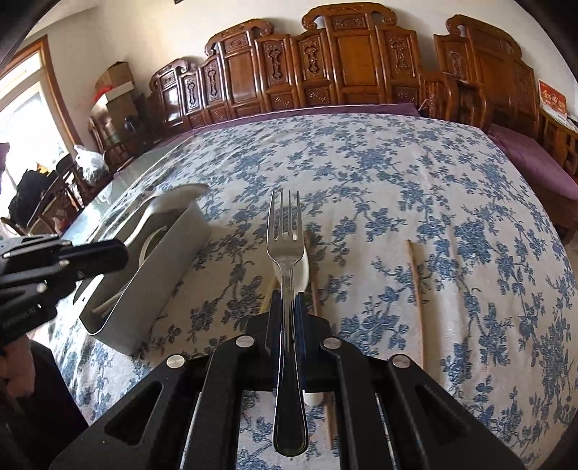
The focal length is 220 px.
Q: Of the blue floral tablecloth near (397, 174) and the metal fork near (285, 247), which has the smaller depth?
(A) the blue floral tablecloth (B) the metal fork
A: (B)
Q: Distance of the spot at (129, 376) from the lens?
(A) 4.3cm (B) 30.7cm (C) 16.0cm (D) 8.3cm
A: (C)
Q: the depth at the spot at (323, 180)?
(A) 63.8cm (B) 130.8cm (C) 15.2cm (D) 31.1cm
A: (D)
Q: What is the depth value of the spot at (220, 131)?
(A) 66.4cm (B) 45.9cm
A: (A)
